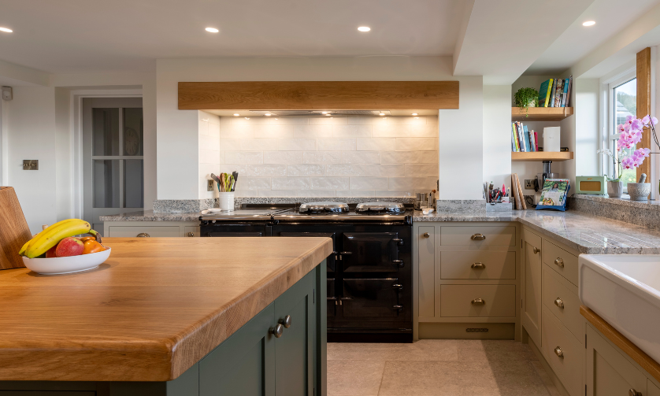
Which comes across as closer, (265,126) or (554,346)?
(554,346)

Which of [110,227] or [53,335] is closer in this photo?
[53,335]

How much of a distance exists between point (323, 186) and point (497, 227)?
143 cm

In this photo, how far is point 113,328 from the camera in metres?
0.71

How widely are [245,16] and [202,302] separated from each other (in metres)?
2.17

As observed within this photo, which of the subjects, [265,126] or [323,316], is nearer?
[323,316]

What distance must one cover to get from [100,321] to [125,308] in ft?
0.27

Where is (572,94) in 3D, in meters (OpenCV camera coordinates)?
(2.06, -0.88, 3.91)

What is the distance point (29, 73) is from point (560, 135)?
4.71 metres

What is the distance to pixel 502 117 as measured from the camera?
12.6 ft

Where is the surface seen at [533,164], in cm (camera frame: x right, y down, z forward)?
(182, -31, 413)

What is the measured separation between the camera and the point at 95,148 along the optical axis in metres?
4.31

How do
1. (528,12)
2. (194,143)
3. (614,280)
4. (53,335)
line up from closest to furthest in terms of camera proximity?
(53,335) < (614,280) < (528,12) < (194,143)

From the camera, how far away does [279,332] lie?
1.19 metres

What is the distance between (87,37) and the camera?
2.98 meters

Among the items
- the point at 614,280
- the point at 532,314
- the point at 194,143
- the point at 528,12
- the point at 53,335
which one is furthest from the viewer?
the point at 194,143

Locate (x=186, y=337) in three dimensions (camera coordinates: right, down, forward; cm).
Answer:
(-22, 21, 68)

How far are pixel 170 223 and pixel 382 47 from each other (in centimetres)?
201

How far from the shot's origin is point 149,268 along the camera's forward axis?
120 cm

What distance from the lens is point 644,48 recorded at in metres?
3.06

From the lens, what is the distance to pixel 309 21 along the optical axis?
8.84ft

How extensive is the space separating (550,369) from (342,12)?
2326 millimetres

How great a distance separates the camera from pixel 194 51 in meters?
3.29
